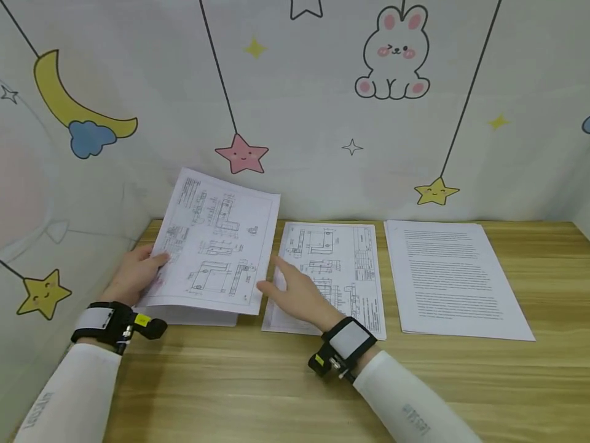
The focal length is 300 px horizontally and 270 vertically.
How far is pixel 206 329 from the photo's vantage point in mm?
531

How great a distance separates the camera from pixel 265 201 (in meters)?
0.65

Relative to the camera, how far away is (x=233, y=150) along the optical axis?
599 millimetres

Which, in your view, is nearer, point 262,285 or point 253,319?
point 262,285

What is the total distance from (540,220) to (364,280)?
471 mm

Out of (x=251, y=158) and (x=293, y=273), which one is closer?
(x=293, y=273)

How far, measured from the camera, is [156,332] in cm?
45.9

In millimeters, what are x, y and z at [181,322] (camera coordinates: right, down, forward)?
(-201, 198, 541)

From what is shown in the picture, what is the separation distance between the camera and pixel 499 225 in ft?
2.24

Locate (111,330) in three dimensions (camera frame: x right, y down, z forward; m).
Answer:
(-0.246, 0.163, 0.413)

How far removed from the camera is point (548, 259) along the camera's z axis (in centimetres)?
59.7

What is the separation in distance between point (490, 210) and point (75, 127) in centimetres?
85.8

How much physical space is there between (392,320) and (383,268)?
12.3 cm

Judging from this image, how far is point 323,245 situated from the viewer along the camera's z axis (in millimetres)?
671

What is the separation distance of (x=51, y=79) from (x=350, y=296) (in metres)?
0.67

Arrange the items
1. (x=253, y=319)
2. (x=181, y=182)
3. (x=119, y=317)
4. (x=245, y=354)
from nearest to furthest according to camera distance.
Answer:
(x=119, y=317) → (x=245, y=354) → (x=253, y=319) → (x=181, y=182)

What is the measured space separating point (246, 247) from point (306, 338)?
8.47 inches

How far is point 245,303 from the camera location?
49.9cm

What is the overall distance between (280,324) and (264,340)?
0.04m

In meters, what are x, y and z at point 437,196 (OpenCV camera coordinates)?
(0.311, -0.059, 0.644)

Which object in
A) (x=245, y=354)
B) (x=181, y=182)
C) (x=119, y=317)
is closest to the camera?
(x=119, y=317)

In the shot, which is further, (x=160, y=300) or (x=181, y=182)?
(x=181, y=182)

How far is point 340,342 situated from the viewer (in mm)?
387
